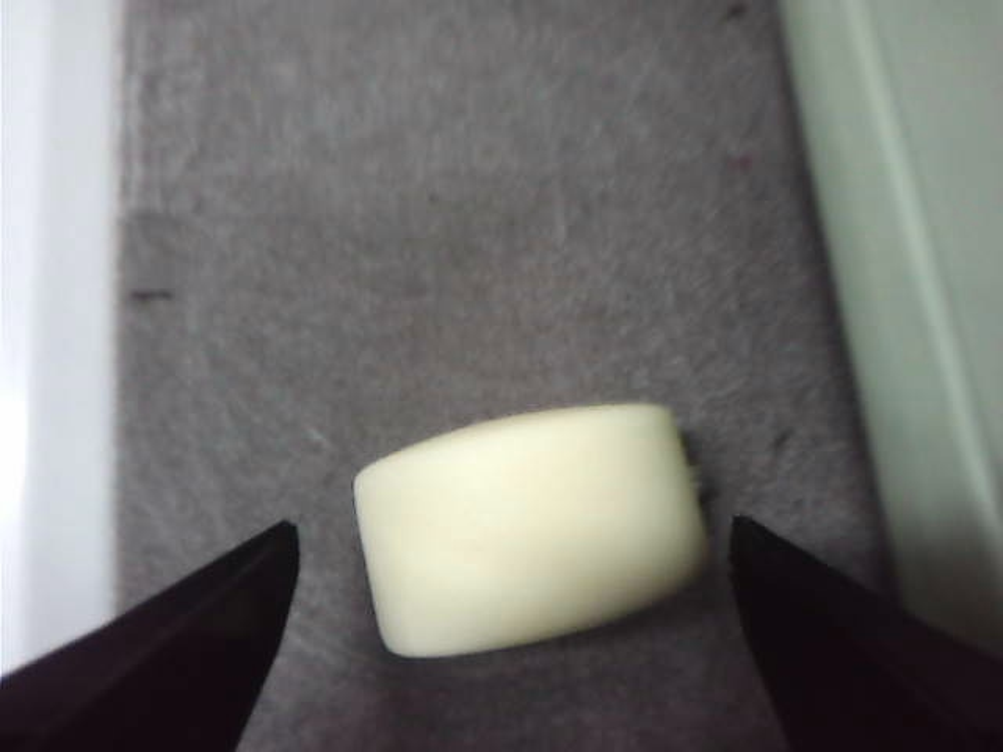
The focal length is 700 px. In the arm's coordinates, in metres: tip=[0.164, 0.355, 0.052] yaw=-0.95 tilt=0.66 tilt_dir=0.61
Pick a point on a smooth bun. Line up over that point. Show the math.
Smooth bun: pixel (532, 525)
Spot straight below the gripper: (519, 543)
Offset right in the picture ≈ 0.002 m
Offset up in the picture ≈ 0.002 m
Picture right, in the arm's axes = (cos(yaw), sin(yaw)) = (cos(-0.95), sin(-0.95)) = (0.582, -0.813)
Picture up, in the arm's axes = (-sin(yaw), cos(yaw)) = (0.813, 0.582)
Move = offset right * picture right + offset up * picture up = 0.002 * (0.582, -0.813) + 0.002 * (0.813, 0.582) = (0.003, 0.000) m
Target = tip + move = (0.164, 0.355) + (0.003, 0.000) = (0.167, 0.355) m
Distance to move = sqrt(0.003^2 + 0.000^2) = 0.003 m
Lined up to begin with (within 0.02 m)? 0.003 < 0.02, so yes
